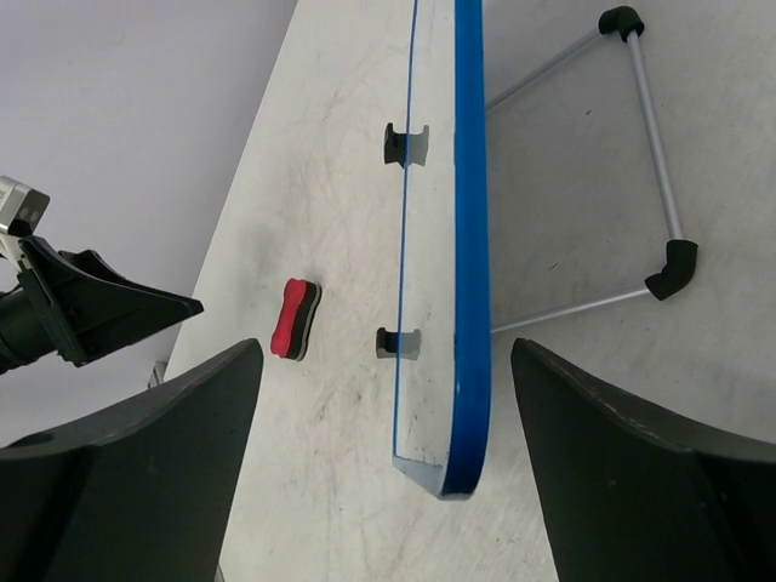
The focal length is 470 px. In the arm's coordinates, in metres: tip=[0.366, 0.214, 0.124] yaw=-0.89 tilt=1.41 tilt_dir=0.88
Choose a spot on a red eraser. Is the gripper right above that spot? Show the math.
Red eraser: at (300, 294)
Spot straight below the gripper: (576, 401)
Gap right in the image ≈ -0.231 m
Gap up in the image ≈ 0.131 m
Image right, in the arm's axes = (cos(yaw), sin(yaw)) = (cos(-0.89), sin(-0.89)) = (0.629, -0.777)
Image up, in the arm's axes = (-sin(yaw), cos(yaw)) = (0.777, 0.629)
Move = gap right * image right + gap up * image up = -0.231 * (0.629, -0.777) + 0.131 * (0.777, 0.629) = (-0.044, 0.262) m
New position = tip + move = (0.366, 0.214) + (-0.044, 0.262) = (0.322, 0.476) m
Length of the move = sqrt((-0.044)^2 + 0.262^2) = 0.266 m
Lined up (within 0.02 m)? 0.266 >= 0.02, so no
